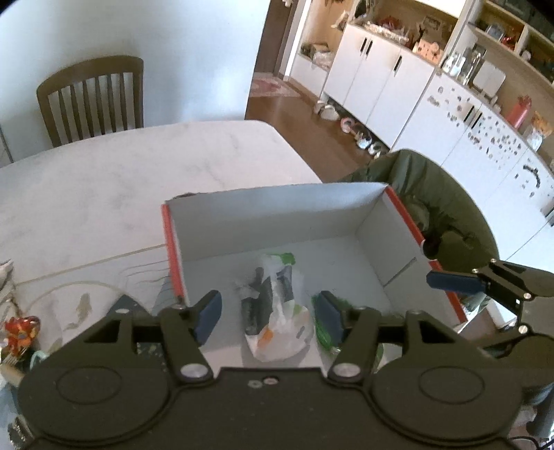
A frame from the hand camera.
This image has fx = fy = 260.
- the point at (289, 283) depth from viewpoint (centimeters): 26
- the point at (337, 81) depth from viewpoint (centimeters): 202
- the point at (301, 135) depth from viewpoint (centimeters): 196
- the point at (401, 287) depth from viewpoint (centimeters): 31
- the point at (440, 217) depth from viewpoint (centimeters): 57
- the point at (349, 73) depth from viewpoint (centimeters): 187
